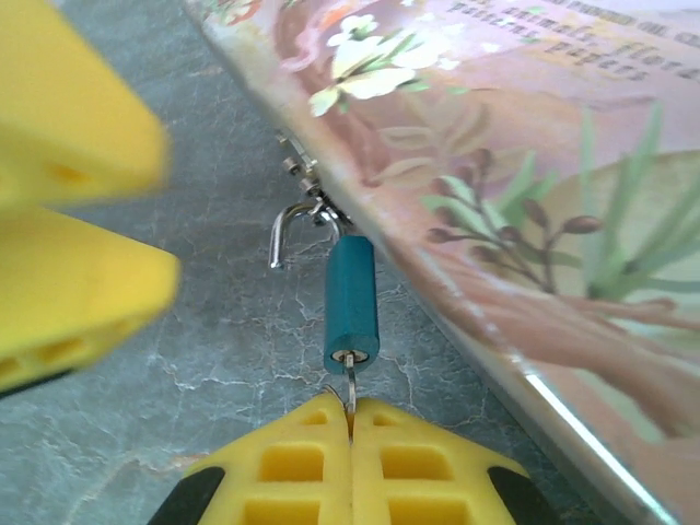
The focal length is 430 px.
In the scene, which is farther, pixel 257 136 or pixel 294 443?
pixel 257 136

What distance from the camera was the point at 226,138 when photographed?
257mm

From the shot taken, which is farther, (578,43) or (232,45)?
(232,45)

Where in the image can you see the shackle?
(277, 241)

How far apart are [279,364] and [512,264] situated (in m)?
0.123

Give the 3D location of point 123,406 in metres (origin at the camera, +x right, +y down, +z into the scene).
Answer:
(-0.101, 0.065, 0.186)

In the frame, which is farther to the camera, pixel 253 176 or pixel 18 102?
pixel 253 176

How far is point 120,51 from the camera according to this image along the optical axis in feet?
1.273

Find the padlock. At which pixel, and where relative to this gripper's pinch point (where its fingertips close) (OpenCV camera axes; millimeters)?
[351,300], offset (-1, -26, 3)

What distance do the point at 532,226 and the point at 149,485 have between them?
17.1 centimetres

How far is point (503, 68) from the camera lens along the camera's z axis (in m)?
0.083

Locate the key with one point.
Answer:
[350,382]

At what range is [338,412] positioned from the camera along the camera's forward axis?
8.3 centimetres

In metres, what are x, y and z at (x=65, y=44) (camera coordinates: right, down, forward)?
(-0.044, -0.033, 0.065)

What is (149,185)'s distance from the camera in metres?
0.072

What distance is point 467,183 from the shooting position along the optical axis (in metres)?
0.074

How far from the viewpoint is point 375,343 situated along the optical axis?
94mm

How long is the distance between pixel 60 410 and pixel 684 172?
9.65 inches

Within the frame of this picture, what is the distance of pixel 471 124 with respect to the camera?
3.13 inches

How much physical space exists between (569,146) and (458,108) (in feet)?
0.073
